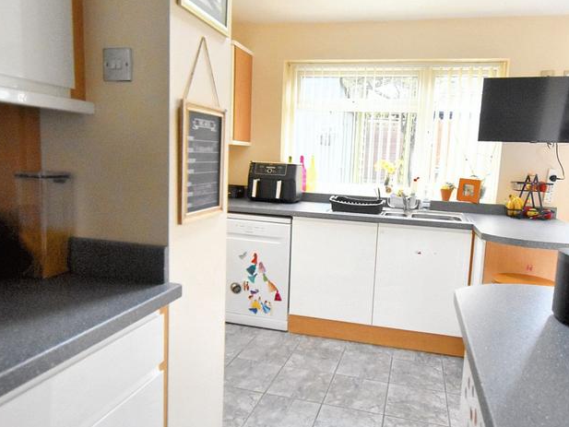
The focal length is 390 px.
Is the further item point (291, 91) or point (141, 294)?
point (291, 91)

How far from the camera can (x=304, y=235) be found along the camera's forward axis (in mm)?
2731

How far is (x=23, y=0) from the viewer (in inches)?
38.5

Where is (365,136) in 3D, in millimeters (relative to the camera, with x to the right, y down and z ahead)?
(695, -647, 3255)

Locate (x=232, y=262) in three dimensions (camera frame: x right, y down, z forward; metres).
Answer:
(-0.36, 0.35, 2.92)

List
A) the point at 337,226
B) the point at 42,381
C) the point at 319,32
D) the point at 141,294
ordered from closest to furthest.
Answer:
the point at 42,381
the point at 141,294
the point at 337,226
the point at 319,32

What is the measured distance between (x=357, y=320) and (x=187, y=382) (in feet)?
5.32

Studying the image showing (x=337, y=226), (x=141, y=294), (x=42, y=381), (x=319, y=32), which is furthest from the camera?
(x=319, y=32)

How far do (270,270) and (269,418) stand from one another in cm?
106

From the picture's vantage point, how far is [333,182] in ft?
11.1

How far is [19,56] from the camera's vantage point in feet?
3.20

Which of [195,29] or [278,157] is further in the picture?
[278,157]

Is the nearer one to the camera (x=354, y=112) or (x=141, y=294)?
(x=141, y=294)

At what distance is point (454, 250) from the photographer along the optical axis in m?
2.43

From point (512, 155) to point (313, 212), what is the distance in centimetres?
158

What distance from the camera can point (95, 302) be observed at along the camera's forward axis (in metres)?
1.02

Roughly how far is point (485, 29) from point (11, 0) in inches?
118

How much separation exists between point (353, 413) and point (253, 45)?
2892mm

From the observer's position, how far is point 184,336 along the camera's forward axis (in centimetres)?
128

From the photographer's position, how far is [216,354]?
4.91ft

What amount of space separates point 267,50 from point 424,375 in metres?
2.77

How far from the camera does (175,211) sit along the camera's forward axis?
1196 mm

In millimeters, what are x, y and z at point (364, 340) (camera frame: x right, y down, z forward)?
(570, 884, 2735)
